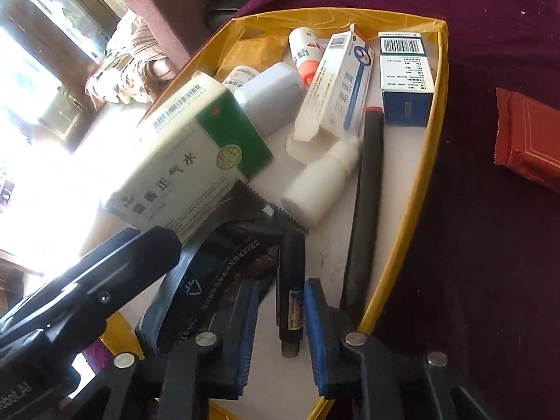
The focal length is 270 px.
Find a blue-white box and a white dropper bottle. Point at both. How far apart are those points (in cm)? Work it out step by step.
Blue-white box: pixel (407, 76), depth ≈ 13.8 cm
White dropper bottle: pixel (324, 182), depth ≈ 14.6 cm
Difference in the image plane ≈ 8.8 cm
Depth difference = 14.6 − 13.8 = 0.8 cm
Straight-line distance = √(difference in the image plane² + depth difference²) = √(8.8² + 0.8²) = 8.8 cm
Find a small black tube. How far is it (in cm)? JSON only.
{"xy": [293, 296], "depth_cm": 12.5}
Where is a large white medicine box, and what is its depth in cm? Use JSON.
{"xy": [187, 156], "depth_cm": 14.0}
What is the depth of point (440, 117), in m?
0.132
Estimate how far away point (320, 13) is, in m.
0.194
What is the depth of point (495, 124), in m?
0.139
